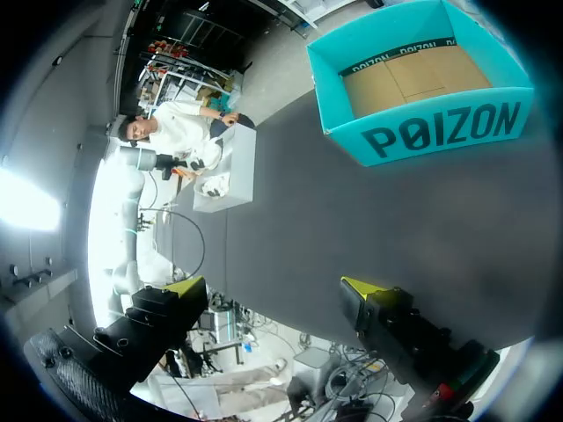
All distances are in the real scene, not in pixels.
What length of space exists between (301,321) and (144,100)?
14.094 feet

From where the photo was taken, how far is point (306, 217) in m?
0.463

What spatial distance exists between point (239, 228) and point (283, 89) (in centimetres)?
195.6

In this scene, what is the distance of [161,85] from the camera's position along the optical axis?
7.626ft

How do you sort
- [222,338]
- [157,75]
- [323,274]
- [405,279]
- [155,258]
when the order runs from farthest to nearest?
1. [155,258]
2. [157,75]
3. [222,338]
4. [323,274]
5. [405,279]

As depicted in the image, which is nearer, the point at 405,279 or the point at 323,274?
the point at 405,279

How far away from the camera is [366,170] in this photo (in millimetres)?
353

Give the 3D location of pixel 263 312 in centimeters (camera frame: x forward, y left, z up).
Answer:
(54.3, 3.9, -32.3)

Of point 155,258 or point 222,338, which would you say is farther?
point 155,258

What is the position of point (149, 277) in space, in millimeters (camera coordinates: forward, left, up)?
(3636, 3100, -1590)

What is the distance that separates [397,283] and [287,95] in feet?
6.978

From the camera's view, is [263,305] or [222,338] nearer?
[263,305]

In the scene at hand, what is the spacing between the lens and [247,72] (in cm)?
271.0

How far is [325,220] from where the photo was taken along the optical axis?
16.51 inches

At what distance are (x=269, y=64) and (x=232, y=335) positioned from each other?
3793 millimetres

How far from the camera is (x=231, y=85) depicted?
108.43 inches

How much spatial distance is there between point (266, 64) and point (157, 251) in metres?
3.643

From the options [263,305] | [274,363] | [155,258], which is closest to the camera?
[263,305]

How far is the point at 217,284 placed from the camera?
0.801 m

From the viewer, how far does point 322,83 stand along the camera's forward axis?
0.966 ft

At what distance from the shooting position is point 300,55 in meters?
1.719

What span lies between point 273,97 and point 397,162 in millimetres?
2192

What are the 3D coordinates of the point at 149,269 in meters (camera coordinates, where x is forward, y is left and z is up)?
(3.684, 3.098, -1.394)
